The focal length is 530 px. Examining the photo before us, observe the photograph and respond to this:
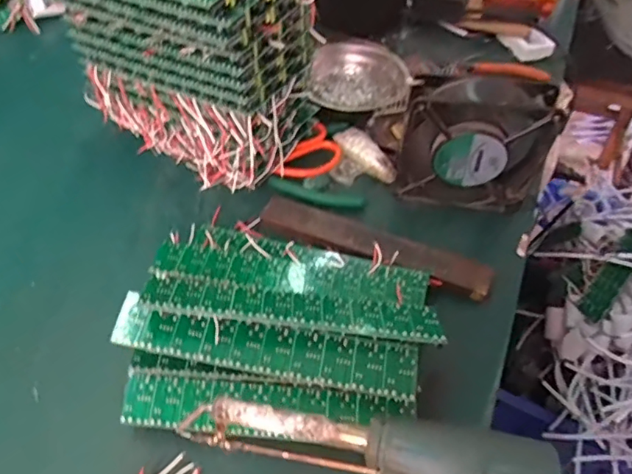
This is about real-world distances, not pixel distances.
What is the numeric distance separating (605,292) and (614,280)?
0.063 ft

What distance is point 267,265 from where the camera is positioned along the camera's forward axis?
0.421 meters

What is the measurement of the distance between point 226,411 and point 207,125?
28.3 cm

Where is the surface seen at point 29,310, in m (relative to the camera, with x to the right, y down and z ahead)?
(-0.244, 0.063, 0.429)

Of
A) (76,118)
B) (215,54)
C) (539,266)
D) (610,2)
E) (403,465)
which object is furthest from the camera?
(610,2)

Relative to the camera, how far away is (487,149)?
1.545ft

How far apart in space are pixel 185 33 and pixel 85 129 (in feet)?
0.747

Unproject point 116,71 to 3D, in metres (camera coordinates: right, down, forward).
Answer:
(-0.191, -0.158, 0.495)

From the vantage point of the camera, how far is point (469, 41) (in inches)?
28.95

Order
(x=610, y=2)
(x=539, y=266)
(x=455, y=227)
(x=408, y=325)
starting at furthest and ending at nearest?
(x=610, y=2)
(x=539, y=266)
(x=455, y=227)
(x=408, y=325)

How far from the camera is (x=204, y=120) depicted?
1.550 ft

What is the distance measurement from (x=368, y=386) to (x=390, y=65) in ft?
1.376

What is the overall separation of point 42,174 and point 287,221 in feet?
0.860

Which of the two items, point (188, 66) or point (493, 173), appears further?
point (493, 173)

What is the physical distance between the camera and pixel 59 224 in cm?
48.5

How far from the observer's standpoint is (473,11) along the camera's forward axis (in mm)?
748

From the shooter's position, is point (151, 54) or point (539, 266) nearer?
point (151, 54)

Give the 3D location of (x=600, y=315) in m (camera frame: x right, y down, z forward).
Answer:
(0.356, 0.100, 0.705)

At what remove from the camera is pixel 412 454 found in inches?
9.94

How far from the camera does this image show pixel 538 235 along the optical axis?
85.0 centimetres

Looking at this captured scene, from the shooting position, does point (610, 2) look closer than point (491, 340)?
No

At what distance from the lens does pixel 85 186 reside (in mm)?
519

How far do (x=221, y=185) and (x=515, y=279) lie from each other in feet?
0.956
